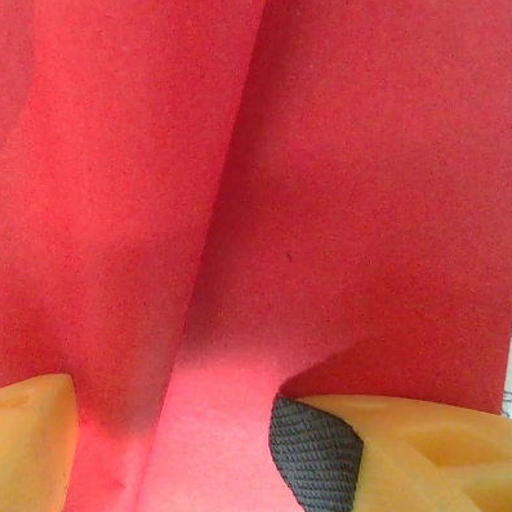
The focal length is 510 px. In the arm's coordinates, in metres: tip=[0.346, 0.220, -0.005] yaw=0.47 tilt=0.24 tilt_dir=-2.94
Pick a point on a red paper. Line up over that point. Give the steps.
Red paper: pixel (395, 151)
Where the gripper would land: (198, 393)
Gap right in the picture ≈ 0.027 m
Gap up in the picture ≈ 0.050 m
Picture right, in the arm's axes = (cos(yaw), sin(yaw)) = (cos(0.47), sin(0.47)) = (0.892, 0.453)
Picture up, in the arm's axes = (-sin(yaw), cos(yaw)) = (-0.453, 0.892)
Move = gap right * picture right + gap up * picture up = 0.027 * (0.892, 0.453) + 0.050 * (-0.453, 0.892) = (0.001, 0.057) m
Target = tip + move = (0.346, 0.220) + (0.001, 0.057) = (0.347, 0.277) m
Distance to move = sqrt(0.001^2 + 0.057^2) = 0.057 m
Lined up to begin with (within 0.02 m)? 0.057 >= 0.02, so no
